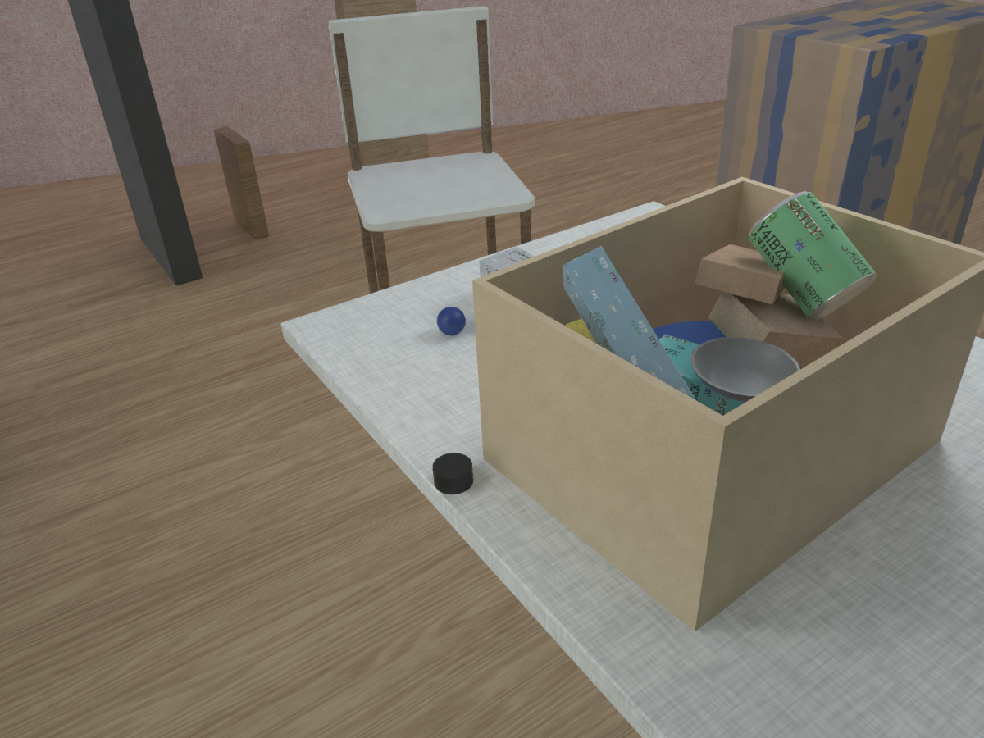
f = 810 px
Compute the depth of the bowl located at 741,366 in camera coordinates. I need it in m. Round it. 0.76
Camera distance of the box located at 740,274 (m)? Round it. 0.77
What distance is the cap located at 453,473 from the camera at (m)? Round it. 0.84
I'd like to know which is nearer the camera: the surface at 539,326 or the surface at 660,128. surface at 539,326
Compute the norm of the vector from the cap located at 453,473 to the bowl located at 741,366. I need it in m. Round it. 0.31
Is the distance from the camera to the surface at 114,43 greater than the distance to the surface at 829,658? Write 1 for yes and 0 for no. 1
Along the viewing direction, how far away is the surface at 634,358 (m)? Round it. 0.70
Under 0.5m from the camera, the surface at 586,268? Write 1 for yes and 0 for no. 0
